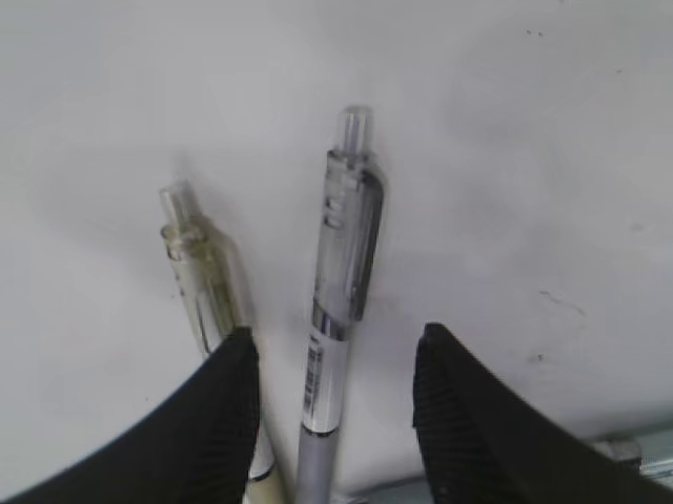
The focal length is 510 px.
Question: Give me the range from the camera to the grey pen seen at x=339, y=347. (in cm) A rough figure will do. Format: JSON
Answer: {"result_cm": 15}

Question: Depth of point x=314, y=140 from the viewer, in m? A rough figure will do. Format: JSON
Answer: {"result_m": 0.14}

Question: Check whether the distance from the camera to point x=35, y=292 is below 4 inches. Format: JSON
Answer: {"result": false}

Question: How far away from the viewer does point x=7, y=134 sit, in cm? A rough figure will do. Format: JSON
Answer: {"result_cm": 15}

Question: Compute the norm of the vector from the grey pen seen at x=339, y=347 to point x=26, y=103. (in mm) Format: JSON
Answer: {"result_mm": 113}

